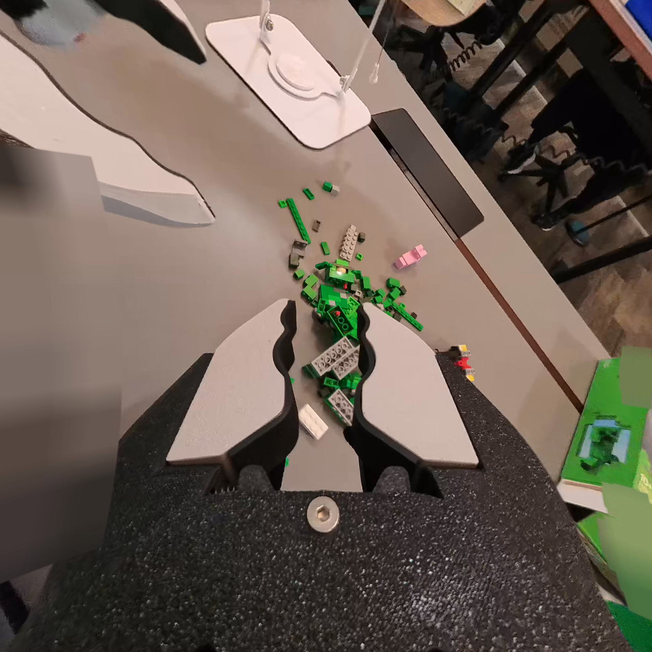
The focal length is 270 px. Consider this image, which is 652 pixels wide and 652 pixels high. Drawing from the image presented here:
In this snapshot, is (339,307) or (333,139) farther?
(333,139)

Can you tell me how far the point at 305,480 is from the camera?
0.262m

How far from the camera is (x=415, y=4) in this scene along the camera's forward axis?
0.974 ft

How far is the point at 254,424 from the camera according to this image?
0.069 m

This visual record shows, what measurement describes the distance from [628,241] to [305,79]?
3.520 metres

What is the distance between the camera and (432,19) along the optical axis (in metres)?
0.303

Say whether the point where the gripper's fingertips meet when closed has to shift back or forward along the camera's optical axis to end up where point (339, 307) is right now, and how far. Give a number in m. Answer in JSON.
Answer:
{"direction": "forward", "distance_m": 0.146}

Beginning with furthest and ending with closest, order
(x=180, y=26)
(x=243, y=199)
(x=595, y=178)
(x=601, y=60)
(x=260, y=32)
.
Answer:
1. (x=595, y=178)
2. (x=601, y=60)
3. (x=260, y=32)
4. (x=243, y=199)
5. (x=180, y=26)

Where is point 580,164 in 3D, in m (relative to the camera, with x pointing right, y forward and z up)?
(2.417, 2.594, 1.528)

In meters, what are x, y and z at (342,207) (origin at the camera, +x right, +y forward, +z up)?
(0.023, 0.379, 0.164)

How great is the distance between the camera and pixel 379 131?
0.464m

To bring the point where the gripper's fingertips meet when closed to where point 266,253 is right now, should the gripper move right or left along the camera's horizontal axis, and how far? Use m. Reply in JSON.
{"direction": "left", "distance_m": 0.069}

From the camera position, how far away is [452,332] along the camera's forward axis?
38.8cm

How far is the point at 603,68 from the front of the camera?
1027mm

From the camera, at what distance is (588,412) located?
0.431m

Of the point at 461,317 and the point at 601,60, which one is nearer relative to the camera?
the point at 461,317

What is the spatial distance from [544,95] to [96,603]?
4.255m

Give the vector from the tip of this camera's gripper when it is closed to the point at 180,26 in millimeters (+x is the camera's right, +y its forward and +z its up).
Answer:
(-66, -20, 126)

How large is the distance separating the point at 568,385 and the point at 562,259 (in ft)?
6.564

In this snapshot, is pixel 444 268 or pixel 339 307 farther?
pixel 444 268

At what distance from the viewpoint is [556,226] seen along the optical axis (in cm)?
207.9

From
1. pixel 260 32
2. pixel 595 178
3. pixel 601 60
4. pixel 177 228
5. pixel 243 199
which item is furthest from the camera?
pixel 595 178

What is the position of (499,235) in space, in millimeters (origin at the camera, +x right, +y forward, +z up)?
(316, 499, 165)

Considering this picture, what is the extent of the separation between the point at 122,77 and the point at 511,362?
623mm

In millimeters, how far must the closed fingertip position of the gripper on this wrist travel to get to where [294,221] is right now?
236

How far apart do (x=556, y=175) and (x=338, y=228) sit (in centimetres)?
235.2

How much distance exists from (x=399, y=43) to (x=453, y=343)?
92.25 inches
